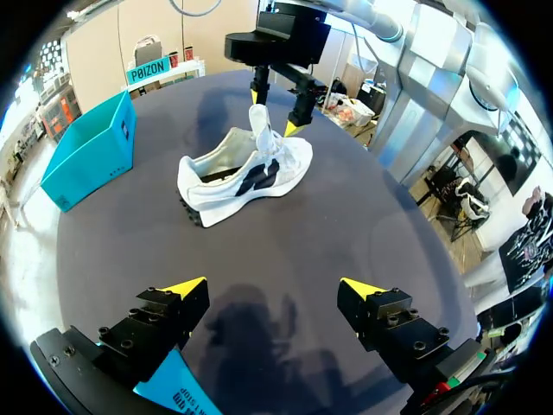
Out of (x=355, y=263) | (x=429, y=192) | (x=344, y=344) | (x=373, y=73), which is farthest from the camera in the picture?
(x=373, y=73)

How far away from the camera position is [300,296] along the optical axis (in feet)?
0.875

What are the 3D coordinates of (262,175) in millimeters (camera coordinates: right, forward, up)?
(-22, 305, 61)

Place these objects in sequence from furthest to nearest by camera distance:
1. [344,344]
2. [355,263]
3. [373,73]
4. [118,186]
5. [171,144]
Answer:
[373,73], [171,144], [118,186], [355,263], [344,344]

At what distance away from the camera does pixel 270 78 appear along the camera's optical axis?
1.909 meters

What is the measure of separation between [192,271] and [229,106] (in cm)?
54.6

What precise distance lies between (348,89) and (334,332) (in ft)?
10.620

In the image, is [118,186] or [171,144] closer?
[118,186]

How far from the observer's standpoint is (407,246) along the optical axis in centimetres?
33.5

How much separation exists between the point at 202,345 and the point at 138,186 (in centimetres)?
36.2

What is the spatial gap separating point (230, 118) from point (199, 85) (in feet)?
1.399

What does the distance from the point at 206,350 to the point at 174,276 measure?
131 millimetres

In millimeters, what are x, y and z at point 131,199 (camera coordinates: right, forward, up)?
(-324, 320, 29)

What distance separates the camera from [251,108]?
0.832 feet

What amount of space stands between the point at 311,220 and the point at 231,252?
15.9cm

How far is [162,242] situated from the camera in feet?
0.931

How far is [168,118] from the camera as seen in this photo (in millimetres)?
494

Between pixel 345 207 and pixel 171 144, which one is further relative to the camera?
pixel 171 144

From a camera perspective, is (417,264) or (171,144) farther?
(171,144)

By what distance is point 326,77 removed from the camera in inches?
88.10

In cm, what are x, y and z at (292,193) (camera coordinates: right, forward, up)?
(3.6, 37.2, 3.8)

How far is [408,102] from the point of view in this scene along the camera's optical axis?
1.554 feet

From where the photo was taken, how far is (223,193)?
0.890ft
